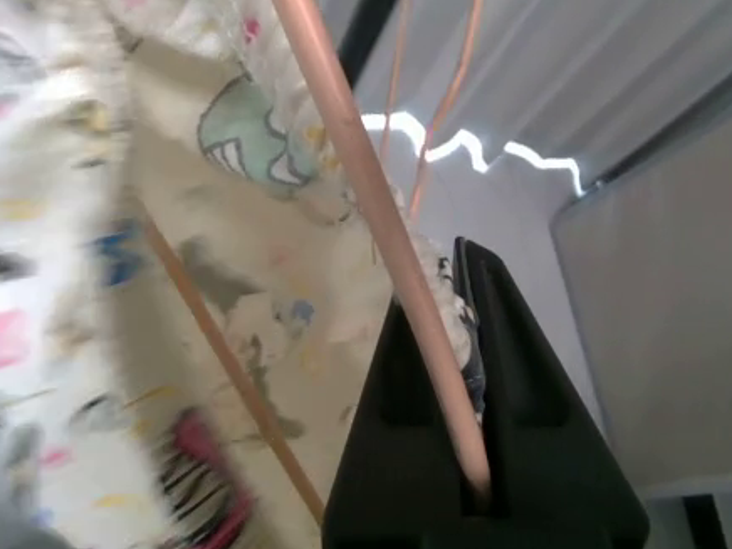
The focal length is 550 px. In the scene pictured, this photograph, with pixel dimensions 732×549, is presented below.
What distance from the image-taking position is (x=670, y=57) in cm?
139.0

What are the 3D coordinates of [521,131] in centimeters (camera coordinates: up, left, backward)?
(44.0, -47.9, -164.1)

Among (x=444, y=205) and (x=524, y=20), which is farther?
(x=444, y=205)

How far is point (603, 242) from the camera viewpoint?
1.499 metres

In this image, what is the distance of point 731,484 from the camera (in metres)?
1.135

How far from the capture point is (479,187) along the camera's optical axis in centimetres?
161.9

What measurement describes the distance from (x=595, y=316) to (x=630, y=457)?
0.385 m

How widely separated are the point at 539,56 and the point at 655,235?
1.802 feet

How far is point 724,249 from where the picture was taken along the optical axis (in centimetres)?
119.4

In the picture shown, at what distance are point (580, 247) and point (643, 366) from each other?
15.52 inches

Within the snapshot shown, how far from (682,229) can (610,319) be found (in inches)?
12.20

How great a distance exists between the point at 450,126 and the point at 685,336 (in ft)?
2.775

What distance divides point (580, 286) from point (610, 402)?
1.112ft

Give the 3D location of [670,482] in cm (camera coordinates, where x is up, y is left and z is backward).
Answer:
(-50.5, -73.8, -126.2)

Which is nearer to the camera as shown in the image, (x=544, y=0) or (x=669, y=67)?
(x=544, y=0)

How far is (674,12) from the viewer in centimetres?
125.8

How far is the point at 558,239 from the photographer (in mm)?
1648

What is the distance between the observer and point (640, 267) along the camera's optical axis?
1.383 m

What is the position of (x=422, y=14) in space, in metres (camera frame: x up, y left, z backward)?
(0.584, -0.127, -1.205)

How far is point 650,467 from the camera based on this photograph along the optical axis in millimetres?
1313

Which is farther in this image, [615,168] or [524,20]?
[615,168]
